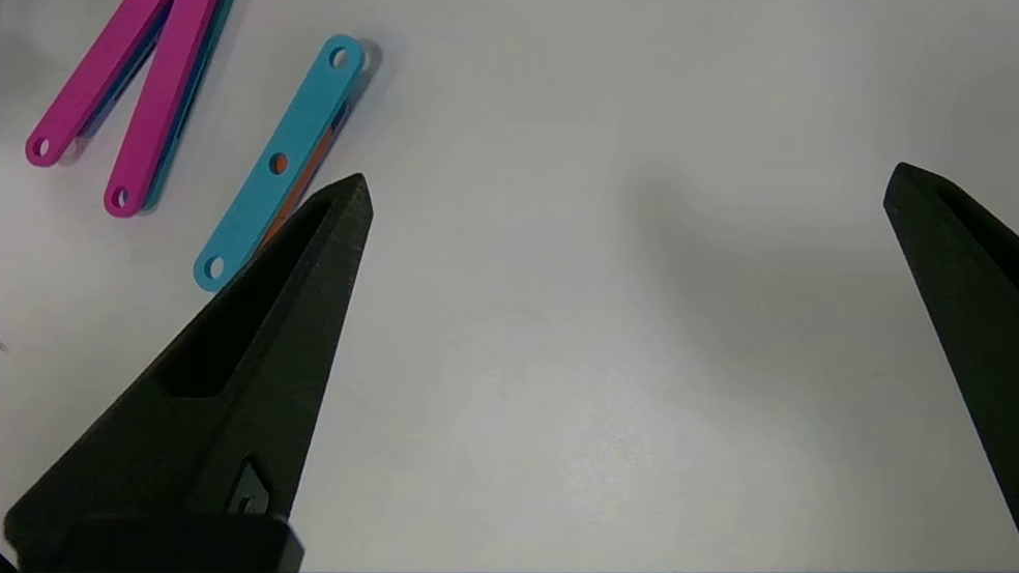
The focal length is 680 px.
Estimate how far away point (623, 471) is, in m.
0.229
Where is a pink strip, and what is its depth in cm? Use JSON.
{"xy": [113, 48], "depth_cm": 30.9}
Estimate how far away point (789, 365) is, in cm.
22.1
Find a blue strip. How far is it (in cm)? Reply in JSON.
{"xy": [316, 108], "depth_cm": 27.4}
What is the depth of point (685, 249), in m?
0.236
